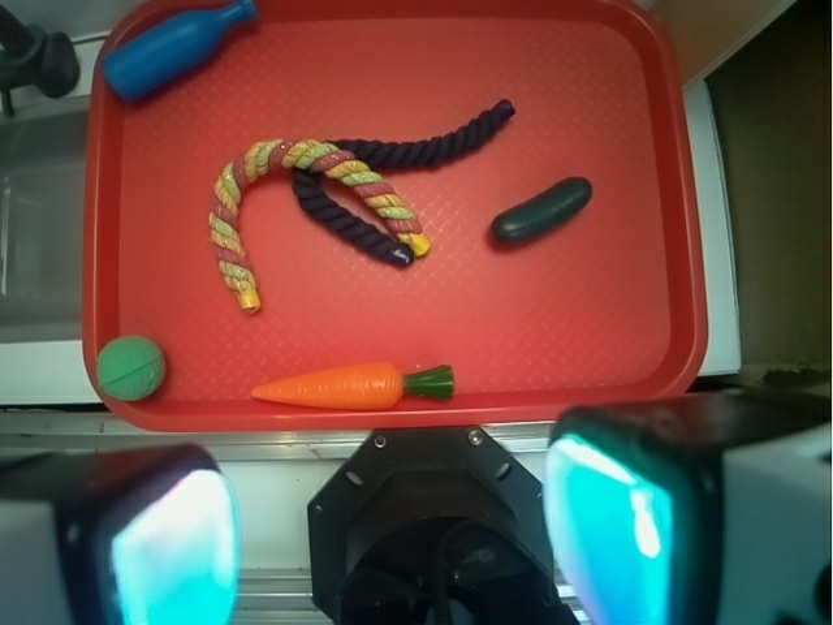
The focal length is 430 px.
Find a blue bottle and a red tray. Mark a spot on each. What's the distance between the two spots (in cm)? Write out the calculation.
Blue bottle: at (171, 50), depth ≈ 26.6 cm
Red tray: at (696, 261), depth ≈ 27.5 cm
Difference across the image ≈ 37.4 cm
Depth difference = 27.5 − 26.6 = 0.9 cm
Total distance = √(difference across the image² + depth difference²) = √(37.4² + 0.9²) = 37.4 cm
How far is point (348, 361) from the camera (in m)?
0.278
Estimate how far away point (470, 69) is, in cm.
29.3
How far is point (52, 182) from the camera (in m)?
0.283
